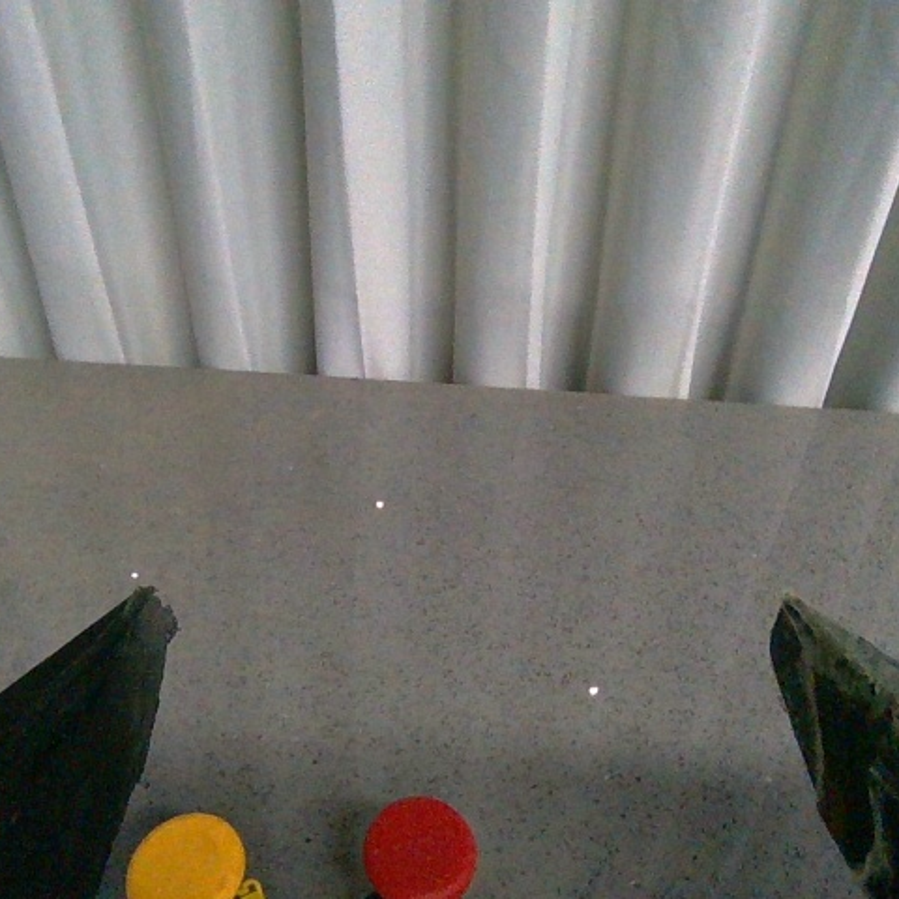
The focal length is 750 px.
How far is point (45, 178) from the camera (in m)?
0.624
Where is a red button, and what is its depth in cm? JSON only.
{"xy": [418, 849], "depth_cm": 24.5}
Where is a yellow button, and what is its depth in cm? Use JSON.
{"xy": [186, 864], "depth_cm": 23.9}
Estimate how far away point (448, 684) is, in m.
0.398
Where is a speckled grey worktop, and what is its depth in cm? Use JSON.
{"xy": [545, 508], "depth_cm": 54.2}
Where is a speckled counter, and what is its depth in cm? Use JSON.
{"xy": [396, 564], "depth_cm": 48.4}
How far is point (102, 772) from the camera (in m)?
0.083
